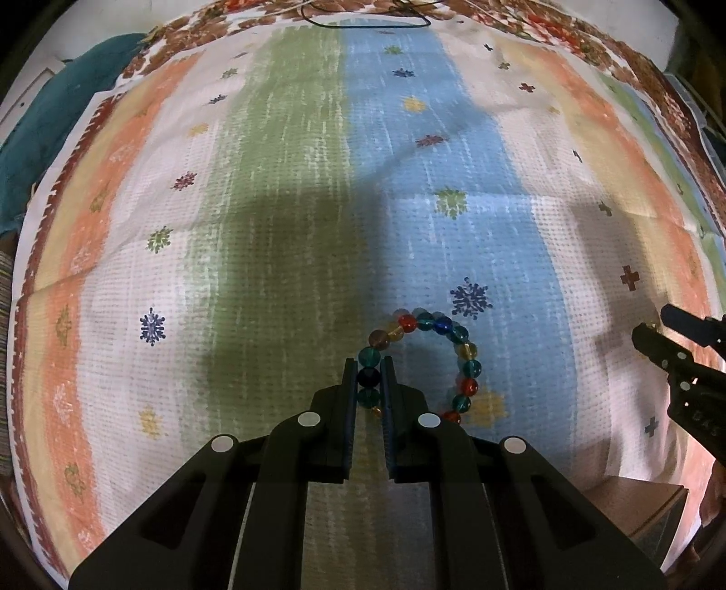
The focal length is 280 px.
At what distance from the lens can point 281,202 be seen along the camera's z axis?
156 millimetres

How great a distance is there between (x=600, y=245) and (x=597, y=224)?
0.73 inches

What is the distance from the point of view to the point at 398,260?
145 millimetres

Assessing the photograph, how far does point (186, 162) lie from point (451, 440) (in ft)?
0.812

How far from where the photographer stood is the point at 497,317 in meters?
0.136

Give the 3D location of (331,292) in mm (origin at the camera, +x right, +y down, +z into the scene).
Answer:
(-18, -3, 140)

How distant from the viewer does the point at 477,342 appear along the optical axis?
13.3cm

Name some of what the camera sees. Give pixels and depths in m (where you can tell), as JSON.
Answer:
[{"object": "striped cloth", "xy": [282, 191], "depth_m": 0.159}, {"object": "wooden box", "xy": [645, 513]}]

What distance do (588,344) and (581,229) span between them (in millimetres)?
81

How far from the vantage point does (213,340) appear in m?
0.130

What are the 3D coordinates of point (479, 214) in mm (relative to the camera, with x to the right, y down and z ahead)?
(67, -50, 152)

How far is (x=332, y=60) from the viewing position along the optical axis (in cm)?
21.2

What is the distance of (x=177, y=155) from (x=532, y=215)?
0.278m

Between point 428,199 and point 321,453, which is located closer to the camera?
point 321,453

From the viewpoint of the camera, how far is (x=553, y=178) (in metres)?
0.161

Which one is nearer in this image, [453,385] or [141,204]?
[453,385]

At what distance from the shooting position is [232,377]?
12.5 centimetres

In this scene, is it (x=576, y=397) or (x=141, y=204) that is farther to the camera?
(x=141, y=204)
